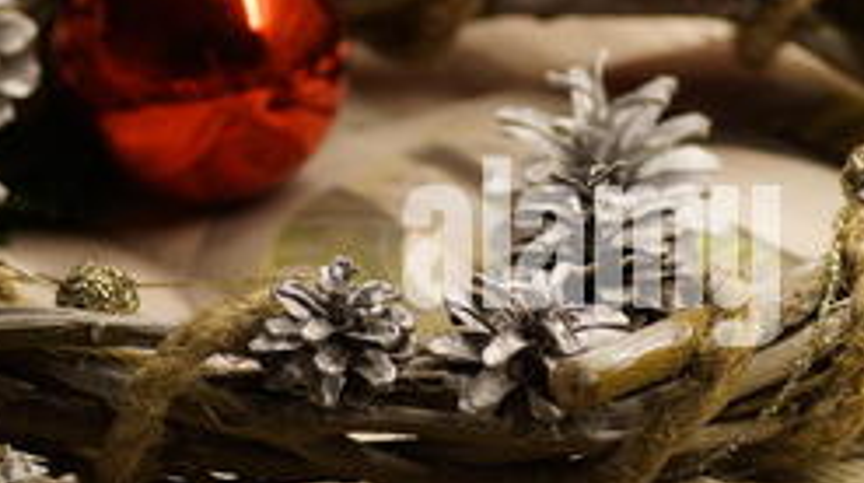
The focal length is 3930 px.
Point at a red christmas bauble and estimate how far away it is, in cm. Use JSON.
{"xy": [204, 54], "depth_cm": 79.5}
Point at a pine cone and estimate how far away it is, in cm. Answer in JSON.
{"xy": [613, 138], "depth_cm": 74.9}
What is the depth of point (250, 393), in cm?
68.8
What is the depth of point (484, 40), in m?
0.91
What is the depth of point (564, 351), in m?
0.68
